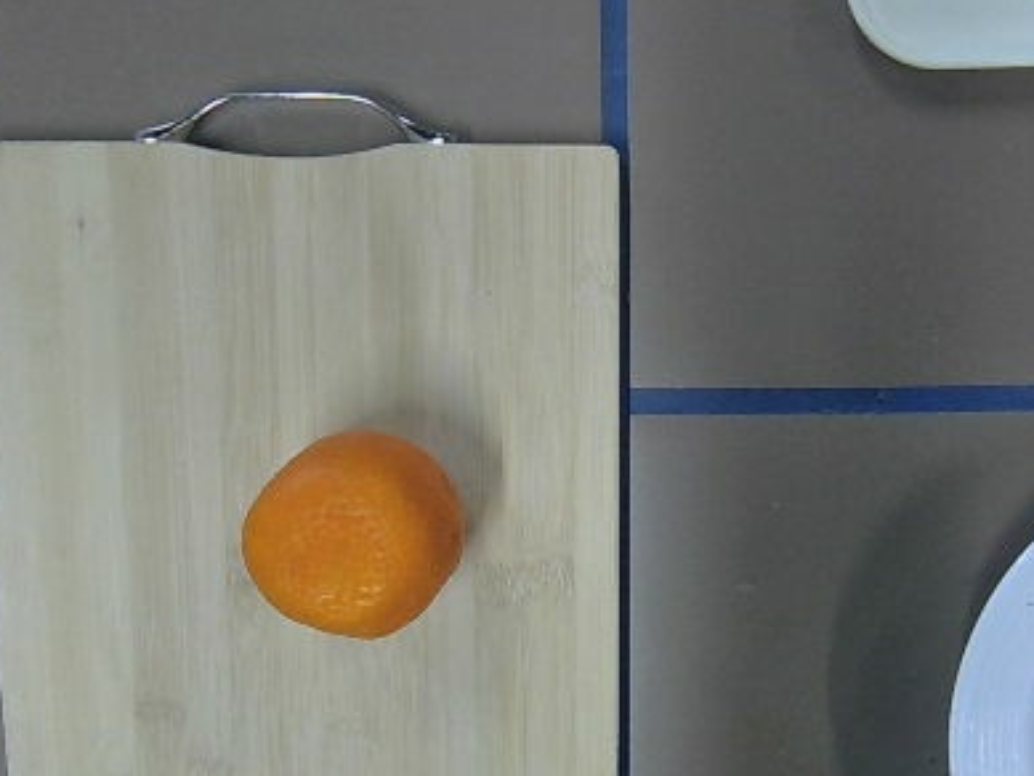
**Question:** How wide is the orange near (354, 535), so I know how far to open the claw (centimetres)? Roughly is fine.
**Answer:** ~8 cm

